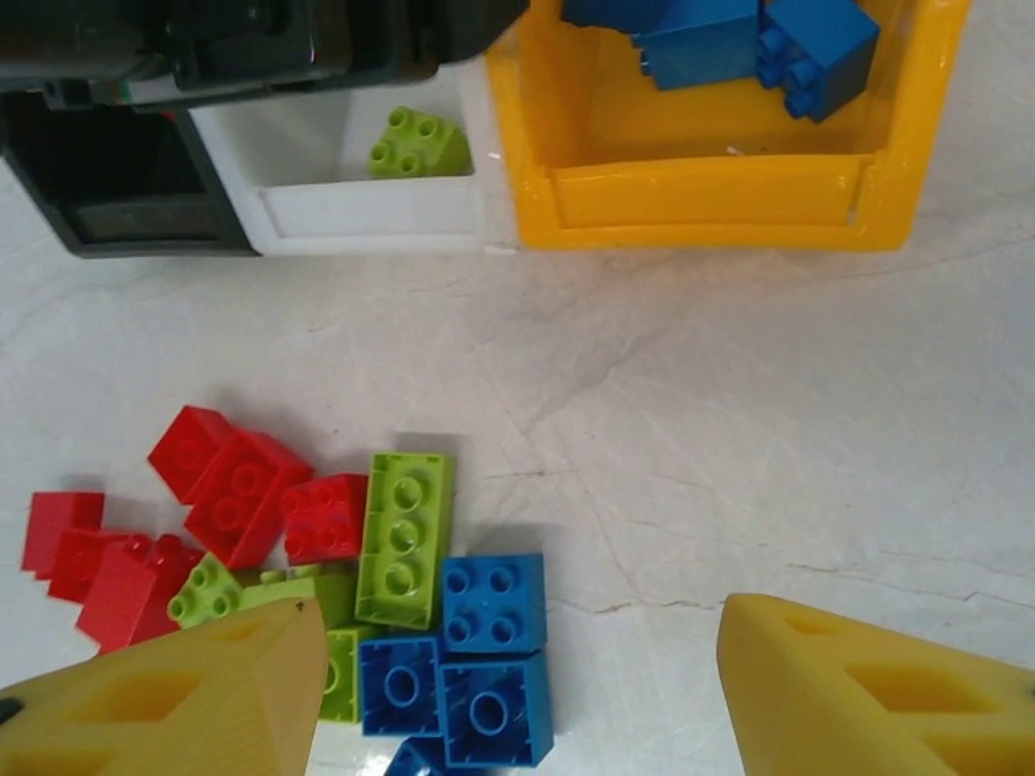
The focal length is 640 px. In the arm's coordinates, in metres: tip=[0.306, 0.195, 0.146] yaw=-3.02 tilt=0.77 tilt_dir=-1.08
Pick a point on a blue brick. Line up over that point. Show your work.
Blue brick: at (494, 598)
Spot straight below the gripper: (649, 582)
Error right in the image ≈ -0.050 m
Error up in the image ≈ -0.005 m
Image right, in the arm's axes = (cos(yaw), sin(yaw)) = (cos(-3.02), sin(-3.02)) = (-0.993, -0.121)
Image up, in the arm's axes = (-sin(yaw), cos(yaw)) = (0.121, -0.993)
Move = error right · image right + error up · image up = -0.050 · (-0.993, -0.121) + (-0.005) · (0.121, -0.993) = (0.049, 0.011) m
Goal = tip + move = (0.306, 0.195) + (0.049, 0.011) = (0.355, 0.206) m
Length of the move = √(0.049² + 0.011²) = 0.050 m
Lined up before moving (within 0.02 m)? 0.050 ≥ 0.02, so no
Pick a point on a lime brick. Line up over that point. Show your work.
Lime brick: at (329, 582)
Spot straight below the gripper: (649, 582)
Error right in the image ≈ -0.115 m
Error up in the image ≈ 0.000 m
Image right, in the arm's axes = (cos(yaw), sin(yaw)) = (cos(-3.02), sin(-3.02)) = (-0.993, -0.121)
Image up, in the arm's axes = (-sin(yaw), cos(yaw)) = (0.121, -0.993)
Move = error right · image right + error up · image up = -0.115 · (-0.993, -0.121) + 0.000 · (0.121, -0.993) = (0.114, 0.014) m
Goal = tip + move = (0.306, 0.195) + (0.114, 0.014) = (0.420, 0.209) m
Length of the move = √(0.114² + 0.014²) = 0.115 m
Lined up before moving (within 0.02 m)? 0.115 ≥ 0.02, so no
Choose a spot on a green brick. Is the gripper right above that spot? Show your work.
Green brick: at (411, 485)
Spot straight below the gripper: (649, 582)
Error right in the image ≈ -0.086 m
Error up in the image ≈ 0.036 m
Image right, in the arm's axes = (cos(yaw), sin(yaw)) = (cos(-3.02), sin(-3.02)) = (-0.993, -0.121)
Image up, in the arm's axes = (-sin(yaw), cos(yaw)) = (0.121, -0.993)
Move = error right · image right + error up · image up = -0.086 · (-0.993, -0.121) + 0.036 · (0.121, -0.993) = (0.090, -0.025) m
Goal = tip + move = (0.306, 0.195) + (0.090, -0.025) = (0.396, 0.170) m
Length of the move = √(0.090² + (-0.025)²) = 0.093 m
Lined up (within 0.02 m)? 0.093 ≥ 0.02, so no
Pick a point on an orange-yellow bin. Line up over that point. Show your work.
Orange-yellow bin: at (667, 168)
Spot straight below the gripper: (649, 582)
Error right in the image ≈ 0.020 m
Error up in the image ≈ 0.123 m
Image right, in the arm's axes = (cos(yaw), sin(yaw)) = (cos(-3.02), sin(-3.02)) = (-0.993, -0.121)
Image up, in the arm's axes = (-sin(yaw), cos(yaw)) = (0.121, -0.993)
Move = error right · image right + error up · image up = 0.020 · (-0.993, -0.121) + 0.123 · (0.121, -0.993) = (-0.005, -0.125) m
Goal = tip + move = (0.306, 0.195) + (-0.005, -0.125) = (0.301, 0.070) m
Length of the move = √((-0.005)² + (-0.125)²) = 0.125 m
Lined up before moving (within 0.02 m)? 0.125 ≥ 0.02, so no
